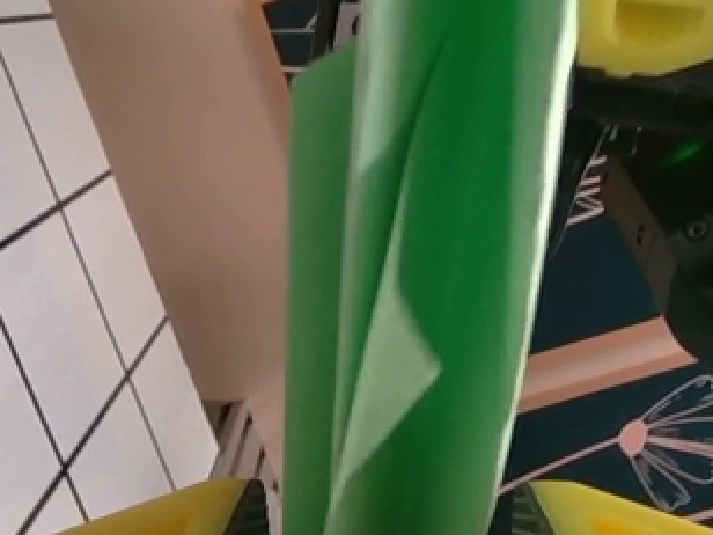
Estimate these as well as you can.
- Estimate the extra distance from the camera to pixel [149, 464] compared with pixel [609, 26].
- 40.1 cm
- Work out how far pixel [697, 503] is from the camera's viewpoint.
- 72.6 cm
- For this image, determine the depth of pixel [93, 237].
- 51.9 cm
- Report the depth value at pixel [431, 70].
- 6.5 cm
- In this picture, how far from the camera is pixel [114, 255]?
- 53.9 cm
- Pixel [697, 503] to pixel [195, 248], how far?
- 43.6 cm
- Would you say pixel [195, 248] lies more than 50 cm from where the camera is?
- Yep
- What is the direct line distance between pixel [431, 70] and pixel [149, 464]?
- 47.6 cm
